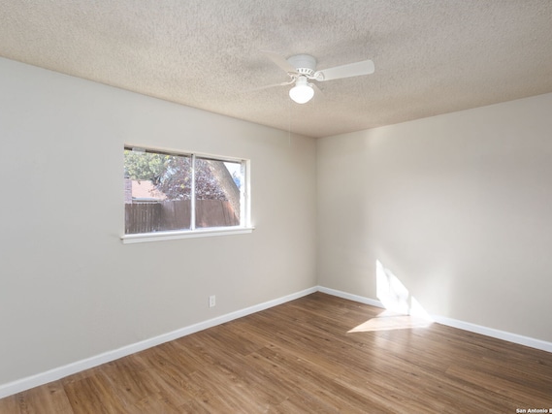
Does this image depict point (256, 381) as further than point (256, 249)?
No

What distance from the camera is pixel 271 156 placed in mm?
4066

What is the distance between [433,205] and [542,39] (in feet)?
6.46

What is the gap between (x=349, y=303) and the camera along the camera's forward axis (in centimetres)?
414

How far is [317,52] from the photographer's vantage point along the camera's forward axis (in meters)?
2.02

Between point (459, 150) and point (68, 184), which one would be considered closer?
point (68, 184)

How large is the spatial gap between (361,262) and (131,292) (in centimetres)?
290

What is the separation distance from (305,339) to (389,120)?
275 cm

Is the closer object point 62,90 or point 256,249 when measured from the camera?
point 62,90

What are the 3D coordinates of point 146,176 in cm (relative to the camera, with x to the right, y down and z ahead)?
(-130, -30, 306)

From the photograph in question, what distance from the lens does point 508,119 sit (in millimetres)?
2906

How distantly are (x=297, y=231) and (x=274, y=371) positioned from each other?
222 centimetres

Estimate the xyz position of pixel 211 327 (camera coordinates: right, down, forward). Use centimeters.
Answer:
(-72, 136, 340)

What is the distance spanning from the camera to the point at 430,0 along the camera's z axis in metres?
1.48

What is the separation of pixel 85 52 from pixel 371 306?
405 centimetres

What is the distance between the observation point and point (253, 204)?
12.7 ft

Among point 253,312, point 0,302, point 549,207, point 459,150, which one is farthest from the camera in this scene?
point 253,312

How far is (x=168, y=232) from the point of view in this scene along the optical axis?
3.16 metres

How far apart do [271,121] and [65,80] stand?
6.85 ft

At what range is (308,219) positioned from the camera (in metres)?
4.63

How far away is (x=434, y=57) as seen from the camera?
2066 millimetres

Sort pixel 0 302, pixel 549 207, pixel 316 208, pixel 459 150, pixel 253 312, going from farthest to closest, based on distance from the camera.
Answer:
pixel 316 208 > pixel 253 312 > pixel 459 150 > pixel 549 207 > pixel 0 302

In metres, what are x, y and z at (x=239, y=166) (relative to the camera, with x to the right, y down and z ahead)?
(-0.47, -0.52, 3.83)
